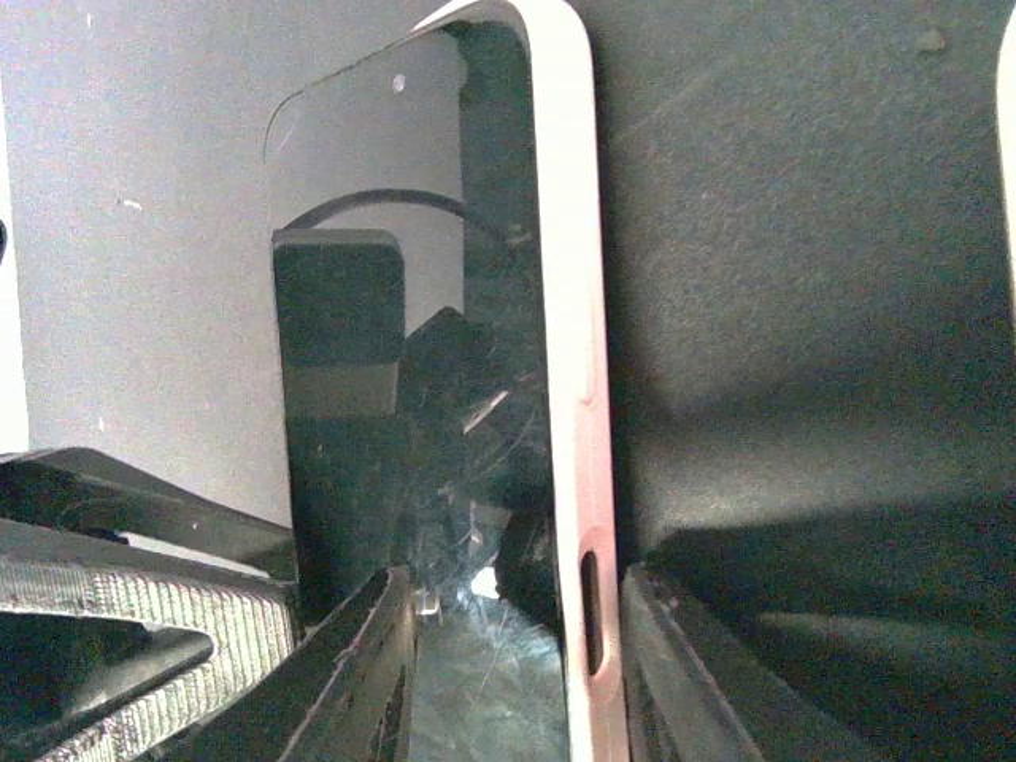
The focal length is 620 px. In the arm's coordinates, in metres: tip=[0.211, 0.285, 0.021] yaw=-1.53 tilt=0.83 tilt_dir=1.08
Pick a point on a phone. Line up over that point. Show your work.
Phone: pixel (435, 186)
Going straight down, the gripper lands at: (519, 599)
Error right in the picture ≈ -0.018 m
Error up in the picture ≈ 0.066 m
Picture right, in the arm's axes = (cos(yaw), sin(yaw)) = (cos(-1.53), sin(-1.53)) = (0.041, -0.999)
Picture up, in the arm's axes = (-sin(yaw), cos(yaw)) = (0.999, 0.041)
Move = error right × picture right + error up × picture up = -0.018 × (0.041, -0.999) + 0.066 × (0.999, 0.041) = (0.065, 0.021) m
Goal = tip + move = (0.211, 0.285) + (0.065, 0.021) = (0.276, 0.306) m
Distance to move = √(0.065² + 0.021²) = 0.068 m
Lined up to begin with (within 0.02 m)? 0.068 ≥ 0.02, so no
